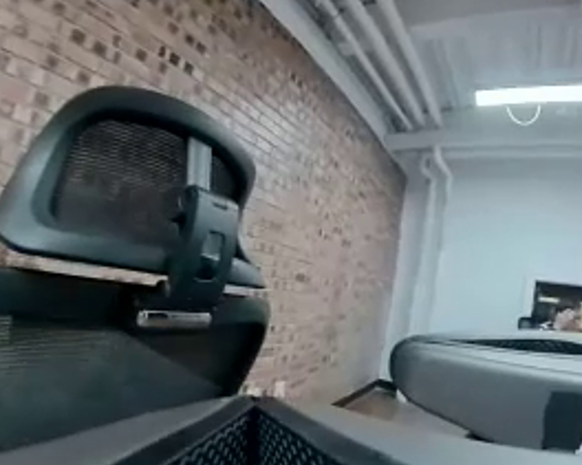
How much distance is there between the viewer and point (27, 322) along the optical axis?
0.716ft

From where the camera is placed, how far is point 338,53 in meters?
2.15

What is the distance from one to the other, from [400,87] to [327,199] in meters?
1.01

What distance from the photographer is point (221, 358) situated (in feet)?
1.51

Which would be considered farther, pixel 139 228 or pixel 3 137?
pixel 3 137

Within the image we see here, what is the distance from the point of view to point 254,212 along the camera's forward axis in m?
1.55

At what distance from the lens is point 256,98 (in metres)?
1.51

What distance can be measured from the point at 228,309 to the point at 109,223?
19.9 cm

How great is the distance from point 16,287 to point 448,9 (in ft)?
7.77

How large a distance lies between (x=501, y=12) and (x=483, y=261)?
84.37 inches

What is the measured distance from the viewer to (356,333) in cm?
268.8

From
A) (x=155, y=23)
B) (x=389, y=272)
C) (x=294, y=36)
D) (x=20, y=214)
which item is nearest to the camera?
(x=20, y=214)

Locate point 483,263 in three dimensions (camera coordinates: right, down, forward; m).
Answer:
(1.825, 0.284, 2.942)

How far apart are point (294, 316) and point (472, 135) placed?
2127 mm

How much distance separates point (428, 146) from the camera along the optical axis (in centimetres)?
279.3

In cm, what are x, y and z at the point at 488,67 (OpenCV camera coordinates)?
(160.8, -132.3, 235.4)

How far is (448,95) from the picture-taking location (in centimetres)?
281.6

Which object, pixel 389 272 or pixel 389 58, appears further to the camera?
pixel 389 272

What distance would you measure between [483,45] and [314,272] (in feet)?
6.91

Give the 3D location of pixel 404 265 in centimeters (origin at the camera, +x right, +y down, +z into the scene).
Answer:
(118.5, 34.0, 339.2)

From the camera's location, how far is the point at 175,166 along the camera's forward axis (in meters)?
0.33

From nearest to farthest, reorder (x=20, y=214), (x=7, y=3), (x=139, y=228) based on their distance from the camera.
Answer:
(x=20, y=214), (x=139, y=228), (x=7, y=3)

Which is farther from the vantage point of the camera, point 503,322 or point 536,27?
point 503,322
